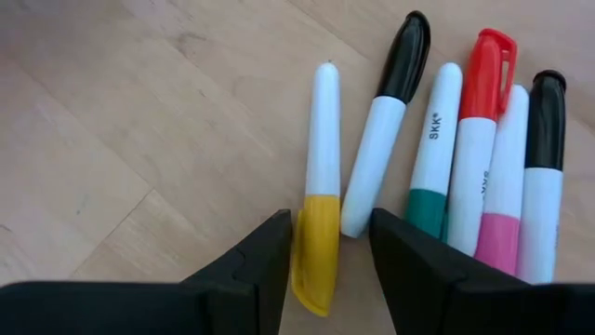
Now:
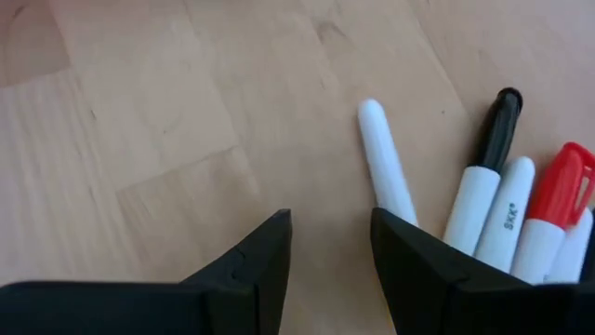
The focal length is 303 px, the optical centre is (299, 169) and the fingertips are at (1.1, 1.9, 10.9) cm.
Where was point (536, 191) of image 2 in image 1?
[463, 91]
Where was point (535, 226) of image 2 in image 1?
[463, 126]
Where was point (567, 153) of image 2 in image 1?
[482, 42]
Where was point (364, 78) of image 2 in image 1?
[242, 69]
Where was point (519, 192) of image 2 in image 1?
[447, 98]
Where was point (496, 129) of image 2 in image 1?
[400, 56]
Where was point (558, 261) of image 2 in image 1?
[496, 154]
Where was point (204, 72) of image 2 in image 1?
[86, 137]
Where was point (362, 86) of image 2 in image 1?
[241, 78]
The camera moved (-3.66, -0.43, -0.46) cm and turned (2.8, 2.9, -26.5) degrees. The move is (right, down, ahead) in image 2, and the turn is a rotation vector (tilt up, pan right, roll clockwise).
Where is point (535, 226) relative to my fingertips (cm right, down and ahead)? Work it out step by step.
In image 1: (463, 126)
Lens distortion: small
Without the rotation = (463, 126) rotated by (-2.8, -2.9, 26.5) degrees = (443, 214)
Shift in x = 443 − 535 = -92 px
Pixels from centre = 443 − 299 = 144 px
Depth = (focal length × move right − pixels from centre × move ahead) ÷ shift = (303 × (-3.66) − 144 × (-0.46)) ÷ (-92) = (-1108.98 − (-66.24)) ÷ (-92) = -1042.74 ÷ (-92) = 11.3 cm
Right of the camera = (x − centre x) × depth ÷ focal length = (535 − 299) × 11.3 ÷ 303 = 8.8 cm
Down from the camera = (y − centre y) × depth ÷ focal length = (226 − 169) × 11.3 ÷ 303 = 2.1 cm
From the fingertips = (right, down, depth) − fingertips = (8.8, 2.1, 11.3) − (1.1, 1.9, 10.9) = (7.7, 0.2, 0.4) cm
If I closed now, would that point be between the fingertips? no
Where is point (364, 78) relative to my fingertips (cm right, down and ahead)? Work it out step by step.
In image 1: (242, 69)
Lens distortion: small
Without the rotation = (242, 69) rotated by (-2.8, -2.9, 26.5) degrees = (275, 66)
Shift in x = 275 − 364 = -89 px
Pixels from centre = 275 − 299 = -24 px
Depth = (focal length × move right − pixels from centre × move ahead) ÷ shift = (303 × (-3.66) − (-24) × (-0.46)) ÷ (-89) = (-1108.98 − 11.04) ÷ (-89) = -1120.02 ÷ (-89) = 12.6 cm
Right of the camera = (x − centre x) × depth ÷ focal length = (364 − 299) × 12.6 ÷ 303 = 2.7 cm
Down from the camera = (y − centre y) × depth ÷ focal length = (78 − 169) × 12.6 ÷ 303 = -3.8 cm
From the fingertips = (right, down, depth) − fingertips = (2.7, -3.8, 12.6) − (1.1, 1.9, 10.9) = (1.6, -5.7, 1.7) cm
If I closed now, would that point be between the fingertips? no
